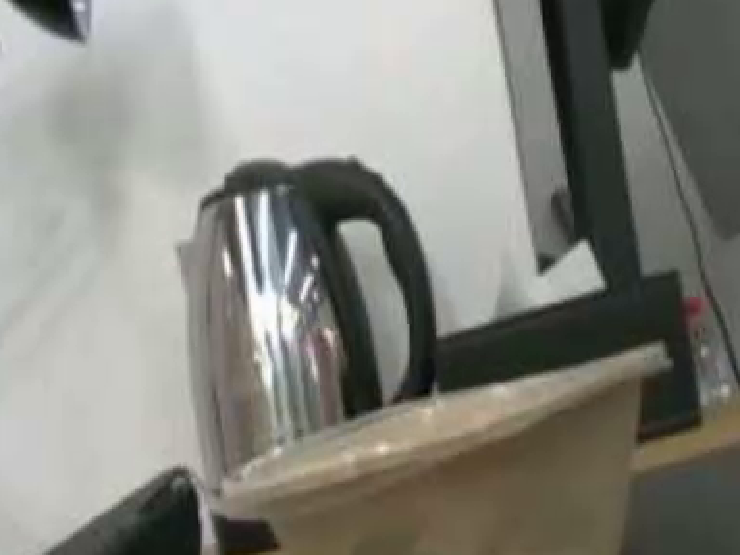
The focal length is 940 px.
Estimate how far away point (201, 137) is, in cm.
88.6
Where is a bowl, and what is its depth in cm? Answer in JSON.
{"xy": [457, 521], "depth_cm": 29.8}
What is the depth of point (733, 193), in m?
2.08
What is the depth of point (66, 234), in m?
0.89
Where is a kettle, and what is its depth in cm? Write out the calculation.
Pixel: (284, 347)
Endpoints: (190, 329), (432, 309)
Apparent size = √((432 − 190)² + (329 − 309)²) = 243 px
Physical size ≈ 19.9 cm
Distance from the camera = focal length × physical size / apparent size = 940 × 19.9 / 243 = 77.0 cm
